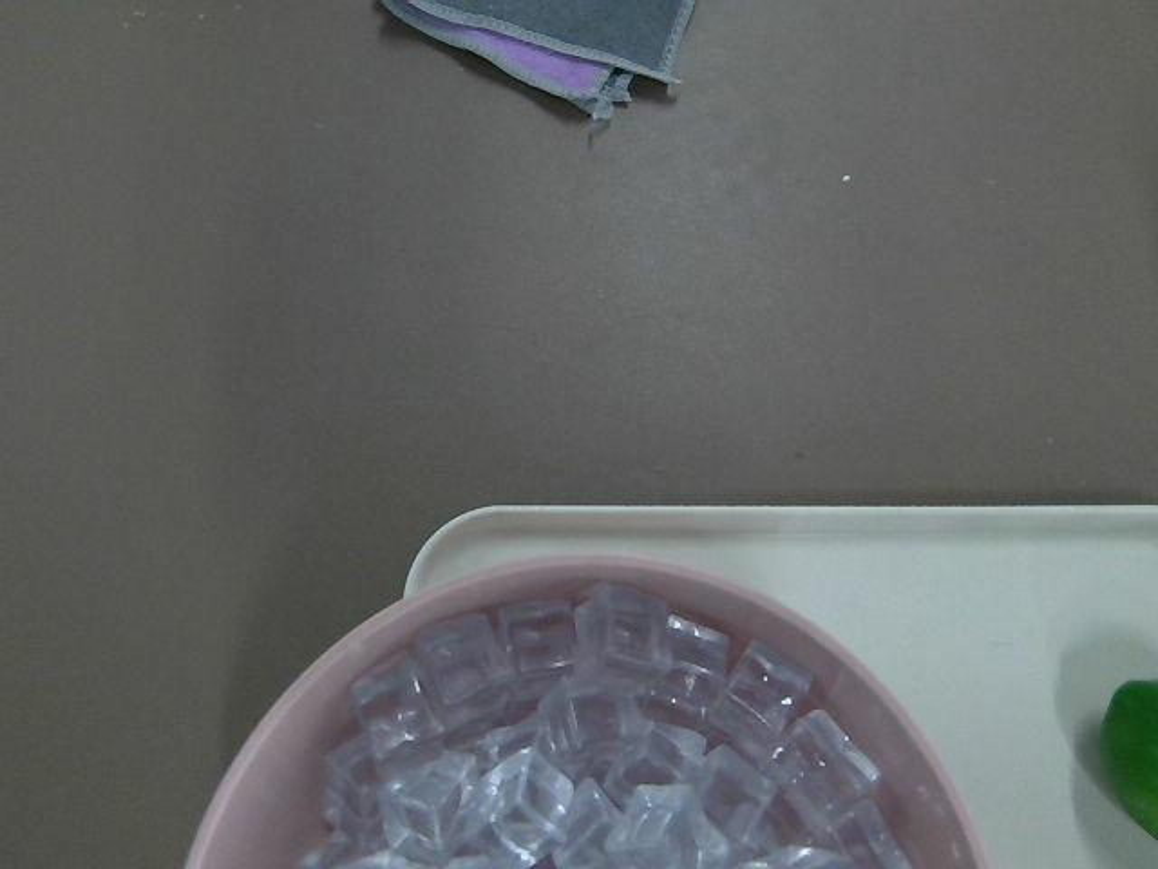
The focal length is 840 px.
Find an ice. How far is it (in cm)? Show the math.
Position in the image: (621, 625)
Edges: (578, 633), (666, 633)
Size in the image = 666 − 578 = 88 px
Real size ≈ 2.5 cm
Depth = focal length × real size ÷ size in the image = 840 × 2.5 ÷ 88 = 23.9 cm
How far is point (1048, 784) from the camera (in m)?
0.300
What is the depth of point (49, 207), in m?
0.350
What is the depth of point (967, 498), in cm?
32.7
